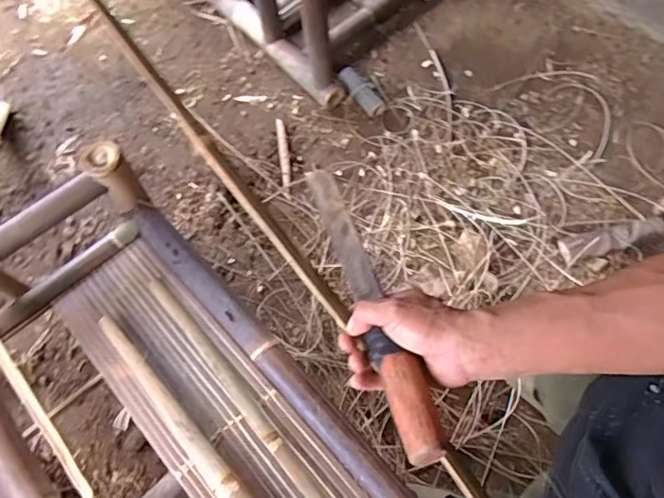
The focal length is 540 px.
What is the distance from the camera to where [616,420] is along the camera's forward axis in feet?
1.504

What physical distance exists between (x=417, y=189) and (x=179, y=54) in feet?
3.005

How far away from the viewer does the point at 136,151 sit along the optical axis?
163.8cm

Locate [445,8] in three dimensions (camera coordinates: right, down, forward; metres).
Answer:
(0.382, -0.810, 1.803)

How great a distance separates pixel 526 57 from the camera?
1.714 meters

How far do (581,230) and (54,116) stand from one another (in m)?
1.618

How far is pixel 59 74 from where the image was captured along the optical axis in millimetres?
1735

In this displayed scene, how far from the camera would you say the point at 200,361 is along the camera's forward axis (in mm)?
1064

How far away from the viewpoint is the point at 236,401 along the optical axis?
102.7 cm

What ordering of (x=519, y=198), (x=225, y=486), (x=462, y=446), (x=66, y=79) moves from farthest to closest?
(x=66, y=79) > (x=519, y=198) > (x=462, y=446) > (x=225, y=486)

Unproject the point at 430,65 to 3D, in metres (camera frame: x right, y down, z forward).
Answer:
(0.317, -0.590, 1.725)

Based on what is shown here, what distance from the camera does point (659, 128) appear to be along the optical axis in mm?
1589

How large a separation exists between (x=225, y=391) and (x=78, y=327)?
1.139ft

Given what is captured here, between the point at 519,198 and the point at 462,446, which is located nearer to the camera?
the point at 462,446

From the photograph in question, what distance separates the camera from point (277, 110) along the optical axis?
1683 millimetres

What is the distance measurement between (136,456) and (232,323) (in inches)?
19.47

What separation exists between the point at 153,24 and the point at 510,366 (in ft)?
5.965

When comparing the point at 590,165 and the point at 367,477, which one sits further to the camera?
the point at 590,165

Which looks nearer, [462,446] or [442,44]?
[462,446]

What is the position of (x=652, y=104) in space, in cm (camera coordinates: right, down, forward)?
(96.5, -43.6, 161.7)

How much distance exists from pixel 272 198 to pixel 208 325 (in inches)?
21.89

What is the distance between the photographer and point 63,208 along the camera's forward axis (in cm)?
108.0

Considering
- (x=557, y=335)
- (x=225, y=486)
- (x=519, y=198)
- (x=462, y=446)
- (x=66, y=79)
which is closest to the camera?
(x=557, y=335)
